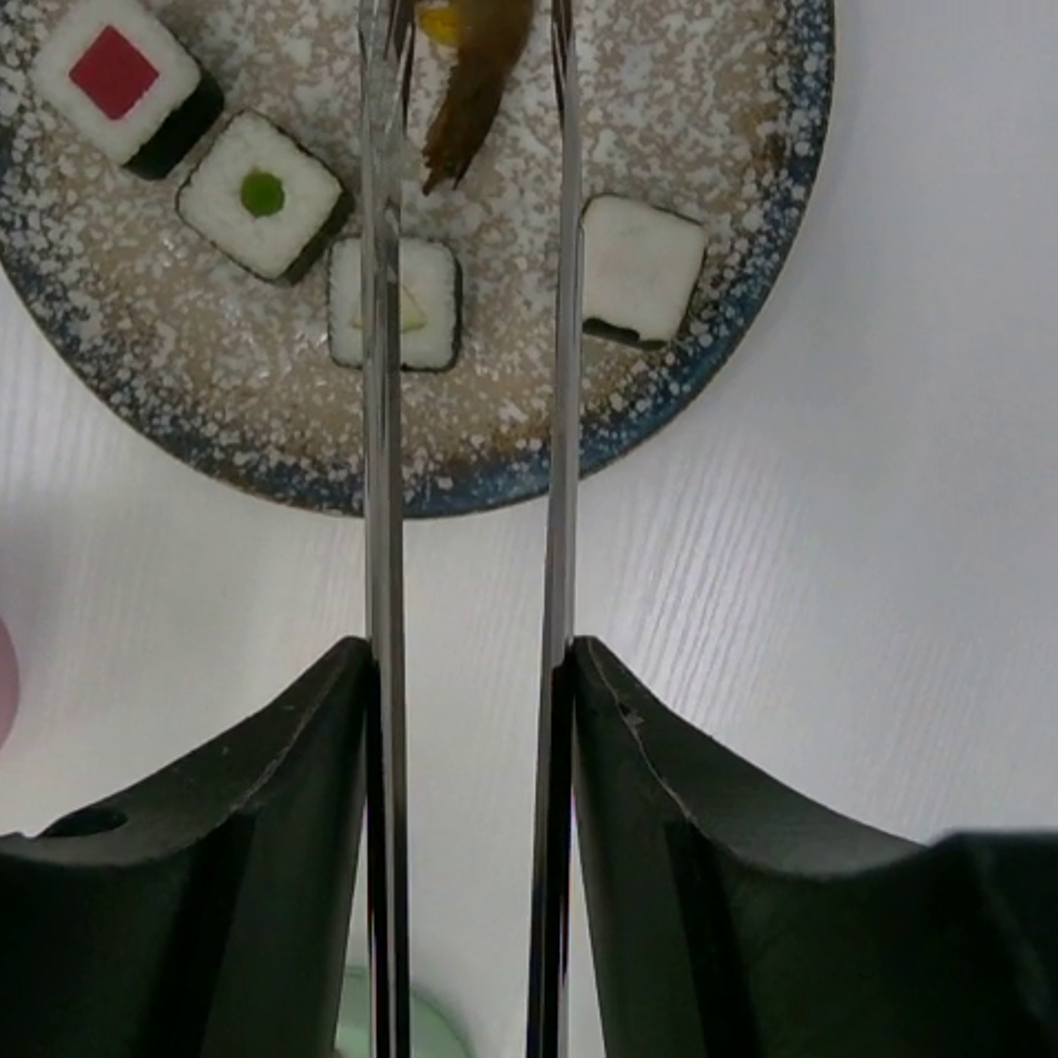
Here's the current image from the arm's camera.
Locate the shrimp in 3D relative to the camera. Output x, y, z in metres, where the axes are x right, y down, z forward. (-0.012, -0.127, 0.282)
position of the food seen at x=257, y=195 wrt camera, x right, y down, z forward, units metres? (-0.073, -0.105, 0.268)
